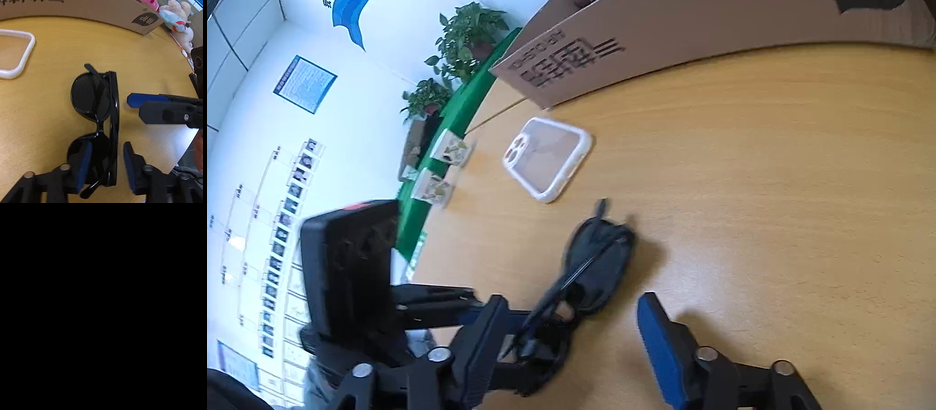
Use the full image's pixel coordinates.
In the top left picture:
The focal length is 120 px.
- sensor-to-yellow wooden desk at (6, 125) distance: 98 mm.
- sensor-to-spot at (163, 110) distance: 96 mm.
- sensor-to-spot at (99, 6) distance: 186 mm.
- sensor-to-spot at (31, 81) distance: 127 mm.
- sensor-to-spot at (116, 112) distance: 134 mm.
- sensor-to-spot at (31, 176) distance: 62 mm.
